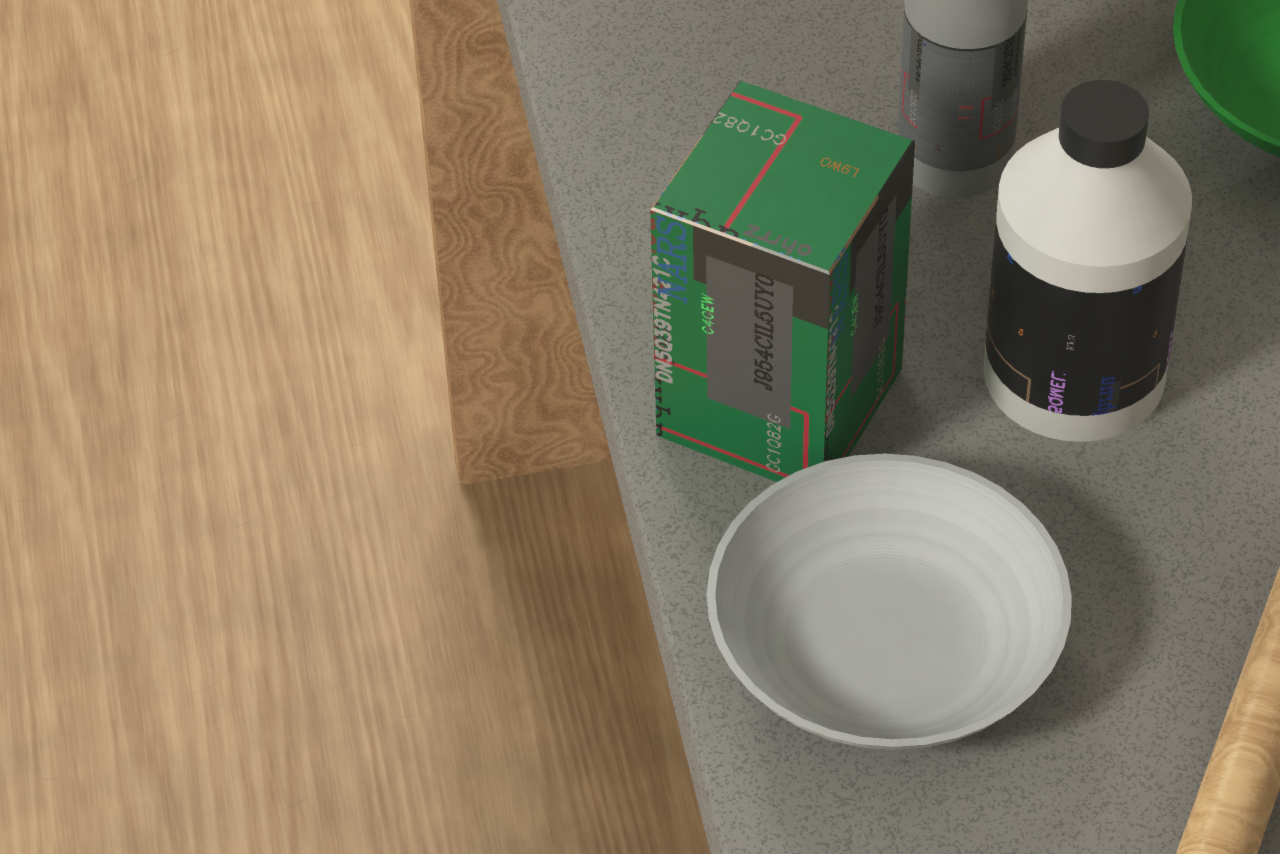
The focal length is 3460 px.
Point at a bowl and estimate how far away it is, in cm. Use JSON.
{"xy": [889, 601], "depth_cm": 122.3}
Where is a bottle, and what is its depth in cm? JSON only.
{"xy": [1086, 270], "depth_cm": 120.0}
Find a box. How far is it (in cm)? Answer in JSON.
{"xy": [780, 283], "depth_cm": 117.8}
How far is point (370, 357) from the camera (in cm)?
225.1
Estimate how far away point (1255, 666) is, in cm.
117.9
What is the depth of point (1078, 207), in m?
1.195
